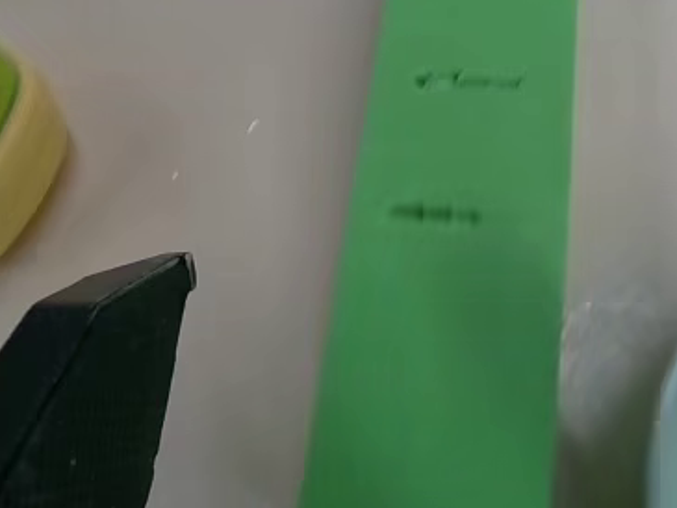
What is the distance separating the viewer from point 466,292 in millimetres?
140

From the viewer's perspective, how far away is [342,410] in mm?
137

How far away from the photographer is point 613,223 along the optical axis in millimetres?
190

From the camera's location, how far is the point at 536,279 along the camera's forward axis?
0.14m

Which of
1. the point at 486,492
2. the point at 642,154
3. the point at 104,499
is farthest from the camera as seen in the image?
the point at 642,154

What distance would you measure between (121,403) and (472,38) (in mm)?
113

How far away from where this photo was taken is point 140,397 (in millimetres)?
86

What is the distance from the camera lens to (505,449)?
12.9cm

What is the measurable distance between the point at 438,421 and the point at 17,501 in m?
0.08

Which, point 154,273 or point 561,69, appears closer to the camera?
point 154,273

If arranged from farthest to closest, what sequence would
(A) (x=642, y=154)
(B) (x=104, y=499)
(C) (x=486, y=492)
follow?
(A) (x=642, y=154)
(C) (x=486, y=492)
(B) (x=104, y=499)

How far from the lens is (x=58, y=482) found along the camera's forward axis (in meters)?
0.07

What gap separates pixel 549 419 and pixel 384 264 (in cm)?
4.3

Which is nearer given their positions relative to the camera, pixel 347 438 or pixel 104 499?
pixel 104 499

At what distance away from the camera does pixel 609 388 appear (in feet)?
0.57

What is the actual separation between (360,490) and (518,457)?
0.03m

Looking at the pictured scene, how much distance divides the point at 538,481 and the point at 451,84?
8.2 centimetres

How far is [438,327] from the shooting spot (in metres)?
0.14

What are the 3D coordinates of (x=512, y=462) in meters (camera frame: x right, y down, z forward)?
(0.031, 0.037, 0.128)

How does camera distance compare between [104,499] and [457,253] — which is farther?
[457,253]

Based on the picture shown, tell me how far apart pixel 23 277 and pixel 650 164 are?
0.579 ft

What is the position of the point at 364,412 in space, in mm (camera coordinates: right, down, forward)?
(5, 29, 136)

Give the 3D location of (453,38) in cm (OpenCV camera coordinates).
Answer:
(2.6, -4.8, 15.9)
